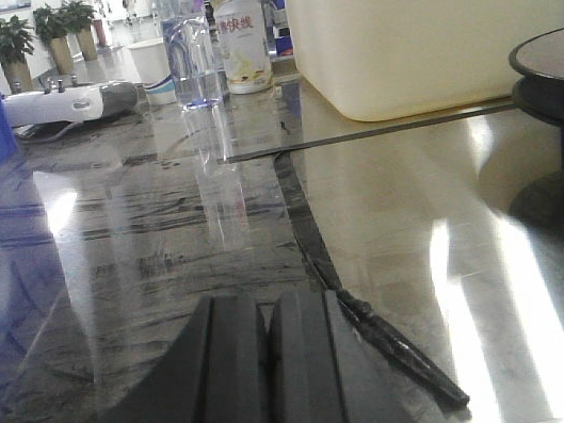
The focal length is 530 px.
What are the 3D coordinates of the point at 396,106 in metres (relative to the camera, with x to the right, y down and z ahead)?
(0.109, -0.101, 0.500)

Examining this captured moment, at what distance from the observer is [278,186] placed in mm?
409

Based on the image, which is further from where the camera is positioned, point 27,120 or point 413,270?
point 27,120

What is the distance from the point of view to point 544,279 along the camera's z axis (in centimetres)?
25.7

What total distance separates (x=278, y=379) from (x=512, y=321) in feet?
0.602

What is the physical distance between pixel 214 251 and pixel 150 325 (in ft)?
0.240

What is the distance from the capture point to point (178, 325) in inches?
10.47

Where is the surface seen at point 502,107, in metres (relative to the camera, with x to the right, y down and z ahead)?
(0.206, -0.098, 0.495)

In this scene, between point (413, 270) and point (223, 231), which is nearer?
point (413, 270)

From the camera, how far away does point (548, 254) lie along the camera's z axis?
27.6 cm

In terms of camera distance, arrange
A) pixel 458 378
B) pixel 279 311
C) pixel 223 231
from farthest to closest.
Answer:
pixel 223 231, pixel 458 378, pixel 279 311

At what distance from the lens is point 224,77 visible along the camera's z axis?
2.501ft

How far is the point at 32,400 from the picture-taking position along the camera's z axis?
232 millimetres

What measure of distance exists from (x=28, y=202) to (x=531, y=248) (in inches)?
15.71

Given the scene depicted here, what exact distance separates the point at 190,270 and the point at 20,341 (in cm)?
9.8

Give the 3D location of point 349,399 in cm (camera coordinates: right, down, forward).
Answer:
(1.0, 2.8, 7.8)

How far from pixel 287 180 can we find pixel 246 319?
1.055ft

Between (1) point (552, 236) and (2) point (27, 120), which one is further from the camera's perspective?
(2) point (27, 120)

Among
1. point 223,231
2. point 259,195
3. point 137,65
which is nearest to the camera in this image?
point 223,231

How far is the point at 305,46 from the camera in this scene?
2.093ft

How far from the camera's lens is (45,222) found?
41.4 centimetres

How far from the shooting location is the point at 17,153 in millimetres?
606

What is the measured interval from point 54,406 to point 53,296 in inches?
3.83
